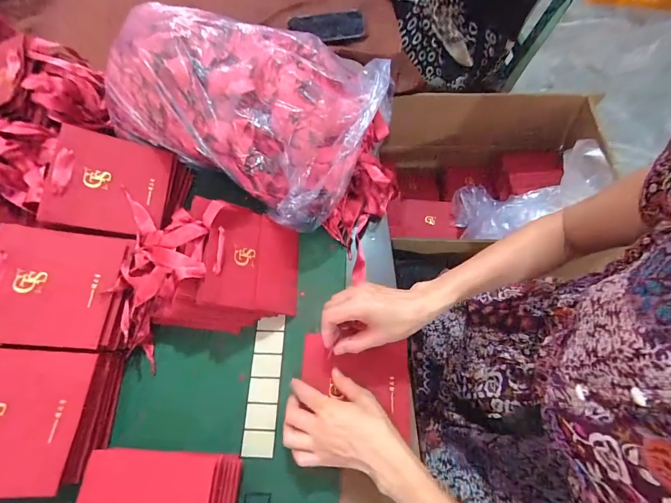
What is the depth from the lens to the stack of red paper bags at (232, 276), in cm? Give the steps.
Edge pixels: (154, 313), (296, 313)
Actual size parallel to the image plane: about 19.3 cm
Size in pixels = 296 - 154 = 142 px
Focal length: about 340 px
Depth = focal length * actual size / size in pixels = 340 * 19.3 / 142 = 46.2 cm
